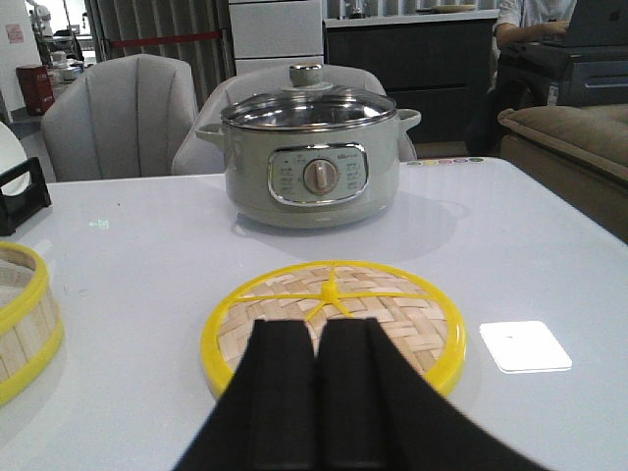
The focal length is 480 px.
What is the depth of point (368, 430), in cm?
8.3
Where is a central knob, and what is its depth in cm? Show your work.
Pixel: (321, 172)
Edge pixels: (304, 176), (338, 176)
Apparent size = 338 - 304 = 34 px
Actual size ≈ 4.0 cm
Depth = focal length * actual size / apparent size = 480 * 4.0 / 34 = 56.5 cm
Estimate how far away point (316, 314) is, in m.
0.396
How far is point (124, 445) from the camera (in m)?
0.329
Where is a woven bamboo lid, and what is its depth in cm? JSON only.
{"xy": [317, 291], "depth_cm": 42.6}
